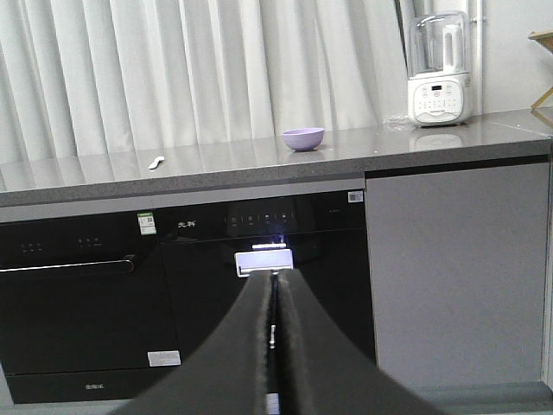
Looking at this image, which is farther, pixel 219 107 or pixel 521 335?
pixel 219 107

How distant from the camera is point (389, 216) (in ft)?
3.819

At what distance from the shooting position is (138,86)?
1.760 m

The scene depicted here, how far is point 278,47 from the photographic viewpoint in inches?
67.11

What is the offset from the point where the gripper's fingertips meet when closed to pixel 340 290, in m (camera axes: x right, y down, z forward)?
(0.187, 0.248, 1.118)

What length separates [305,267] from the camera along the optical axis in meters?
1.227

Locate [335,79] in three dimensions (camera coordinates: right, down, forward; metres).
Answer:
(0.237, -0.456, 1.703)

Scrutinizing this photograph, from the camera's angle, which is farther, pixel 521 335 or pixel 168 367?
pixel 168 367

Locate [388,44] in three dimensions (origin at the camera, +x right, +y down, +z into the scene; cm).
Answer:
(43.1, -57.4, 165.2)

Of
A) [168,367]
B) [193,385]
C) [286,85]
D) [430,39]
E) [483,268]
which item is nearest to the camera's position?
[193,385]

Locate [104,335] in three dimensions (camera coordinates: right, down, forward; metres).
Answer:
(-0.526, 0.435, 1.327)

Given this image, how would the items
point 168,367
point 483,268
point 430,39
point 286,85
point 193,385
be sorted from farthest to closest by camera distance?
point 286,85 > point 430,39 > point 168,367 > point 483,268 > point 193,385

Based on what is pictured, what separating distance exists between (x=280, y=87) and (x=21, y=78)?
1.093 metres

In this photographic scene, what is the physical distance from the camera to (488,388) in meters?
1.294

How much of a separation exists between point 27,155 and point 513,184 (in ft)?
6.189

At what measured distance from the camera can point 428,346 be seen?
1265mm

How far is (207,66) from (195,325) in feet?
3.299

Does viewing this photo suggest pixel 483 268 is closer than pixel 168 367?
Yes

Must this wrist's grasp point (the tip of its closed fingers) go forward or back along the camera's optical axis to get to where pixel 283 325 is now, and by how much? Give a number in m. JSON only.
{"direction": "back", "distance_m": 0.024}

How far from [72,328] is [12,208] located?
40.2 centimetres

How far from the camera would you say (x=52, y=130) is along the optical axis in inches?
73.06

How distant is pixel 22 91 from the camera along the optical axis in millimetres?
1827

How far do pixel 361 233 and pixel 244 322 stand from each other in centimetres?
112.9

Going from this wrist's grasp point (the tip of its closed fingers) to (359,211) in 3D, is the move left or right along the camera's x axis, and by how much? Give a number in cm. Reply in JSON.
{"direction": "right", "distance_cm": 22.9}

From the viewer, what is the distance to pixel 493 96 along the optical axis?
1649 mm

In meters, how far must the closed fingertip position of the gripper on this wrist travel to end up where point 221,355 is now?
0.047

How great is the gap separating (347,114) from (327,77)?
168 mm
